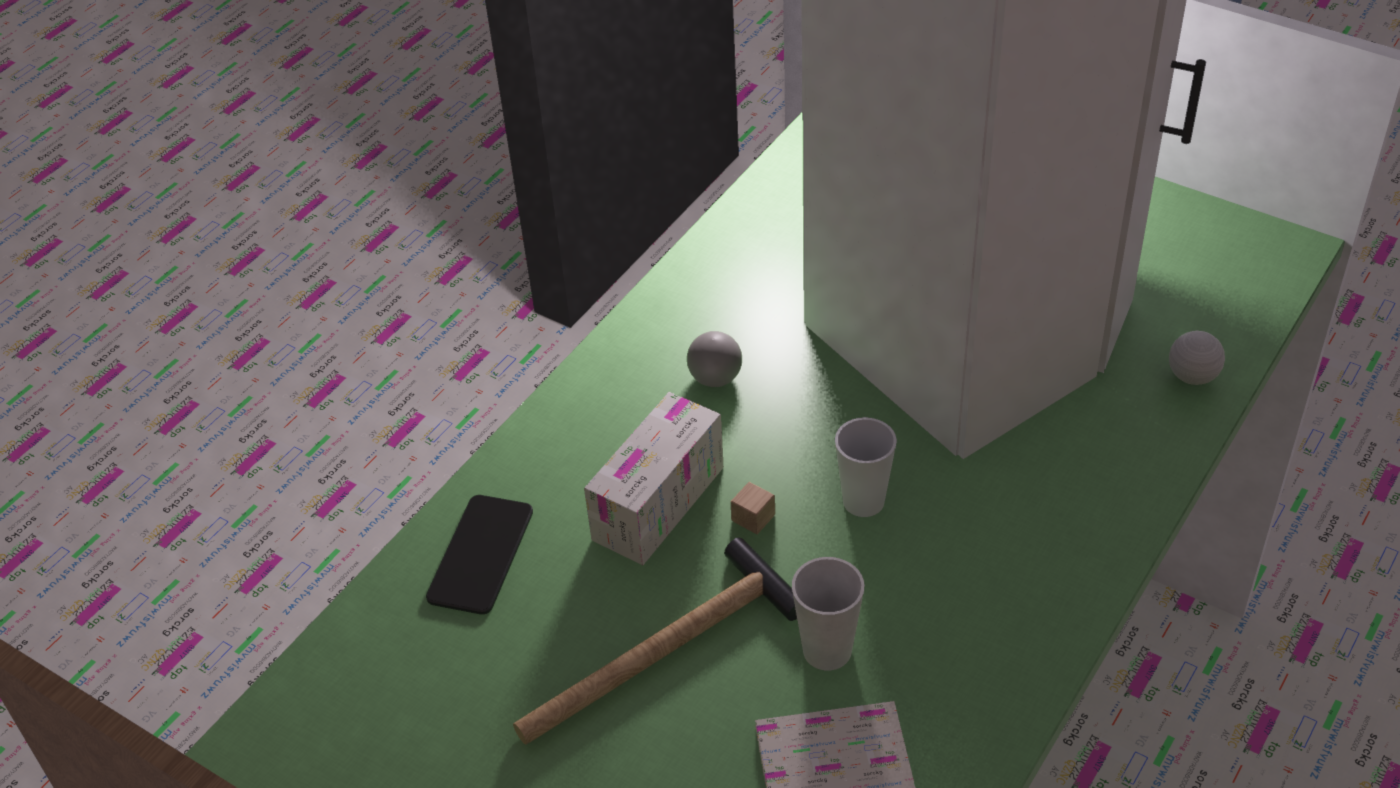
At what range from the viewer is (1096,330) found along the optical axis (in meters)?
2.012

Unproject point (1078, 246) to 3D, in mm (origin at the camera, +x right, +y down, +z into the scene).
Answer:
(405, -158, 1879)

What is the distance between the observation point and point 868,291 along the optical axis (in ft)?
6.539

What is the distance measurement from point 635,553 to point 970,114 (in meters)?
0.596

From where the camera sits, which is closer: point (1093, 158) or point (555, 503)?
point (1093, 158)

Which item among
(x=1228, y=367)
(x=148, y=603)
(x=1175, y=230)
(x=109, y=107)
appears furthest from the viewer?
(x=109, y=107)

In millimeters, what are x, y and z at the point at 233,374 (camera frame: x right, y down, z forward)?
(-873, -36, 3281)

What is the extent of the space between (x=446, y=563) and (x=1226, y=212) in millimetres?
1104

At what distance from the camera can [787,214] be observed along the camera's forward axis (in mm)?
2307

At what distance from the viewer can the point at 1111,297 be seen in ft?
6.537

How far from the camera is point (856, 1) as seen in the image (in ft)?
5.721

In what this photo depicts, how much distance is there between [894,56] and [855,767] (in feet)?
2.293

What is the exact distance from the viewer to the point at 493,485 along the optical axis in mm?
2004

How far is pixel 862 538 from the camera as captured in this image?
192.6cm

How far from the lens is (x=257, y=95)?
12.746 feet

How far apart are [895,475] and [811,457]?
0.324ft

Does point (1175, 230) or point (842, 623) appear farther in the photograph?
point (1175, 230)
